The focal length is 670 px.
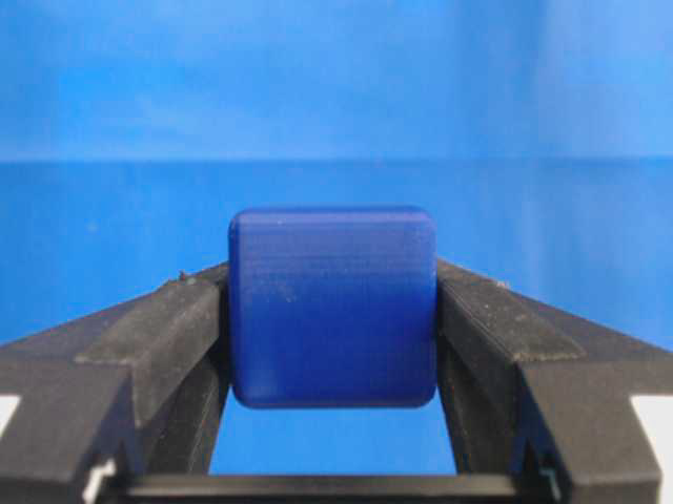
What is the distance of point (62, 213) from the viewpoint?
1.266 feet

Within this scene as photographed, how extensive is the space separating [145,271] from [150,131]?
81mm

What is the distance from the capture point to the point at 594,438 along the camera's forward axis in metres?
0.087

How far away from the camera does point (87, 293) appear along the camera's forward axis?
0.382 metres

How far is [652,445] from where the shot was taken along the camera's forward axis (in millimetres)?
87

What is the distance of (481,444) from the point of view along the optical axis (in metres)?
0.125

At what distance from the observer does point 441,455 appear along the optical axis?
0.374 meters

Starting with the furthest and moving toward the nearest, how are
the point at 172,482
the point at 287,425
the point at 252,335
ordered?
the point at 287,425 > the point at 252,335 > the point at 172,482

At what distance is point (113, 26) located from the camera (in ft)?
1.287

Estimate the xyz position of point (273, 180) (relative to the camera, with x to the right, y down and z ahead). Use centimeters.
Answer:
(-3.0, -3.9, 38.6)

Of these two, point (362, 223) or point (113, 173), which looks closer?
point (362, 223)

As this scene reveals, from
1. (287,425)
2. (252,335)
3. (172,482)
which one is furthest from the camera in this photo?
(287,425)

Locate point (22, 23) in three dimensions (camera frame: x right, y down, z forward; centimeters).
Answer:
(-17.9, -13.2, 39.3)

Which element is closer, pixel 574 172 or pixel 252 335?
pixel 252 335

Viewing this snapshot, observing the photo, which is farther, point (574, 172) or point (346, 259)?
point (574, 172)

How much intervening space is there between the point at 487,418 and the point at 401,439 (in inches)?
10.26

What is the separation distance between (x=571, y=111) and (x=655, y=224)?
8.1cm

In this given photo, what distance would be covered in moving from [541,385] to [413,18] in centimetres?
33.8

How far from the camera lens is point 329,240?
13.7 cm

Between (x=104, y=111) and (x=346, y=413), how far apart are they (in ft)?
0.731

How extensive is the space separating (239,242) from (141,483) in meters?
0.059

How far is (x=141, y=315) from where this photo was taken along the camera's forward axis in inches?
4.55

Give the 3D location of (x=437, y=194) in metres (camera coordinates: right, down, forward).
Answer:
(0.065, -0.030, 0.386)
